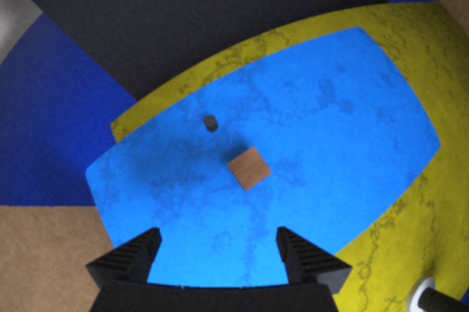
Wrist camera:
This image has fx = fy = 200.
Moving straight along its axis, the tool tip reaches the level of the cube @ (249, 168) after 0.11 m.
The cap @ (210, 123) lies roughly 0.17 m from the fingertips.
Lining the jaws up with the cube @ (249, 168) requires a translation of 0.03 m right and 0.02 m up.
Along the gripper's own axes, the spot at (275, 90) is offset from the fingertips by 0.09 m right, 0.12 m up and 0.21 m forward.
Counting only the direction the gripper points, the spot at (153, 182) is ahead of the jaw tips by 0.14 m.
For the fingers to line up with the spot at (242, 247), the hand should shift 0.03 m right.
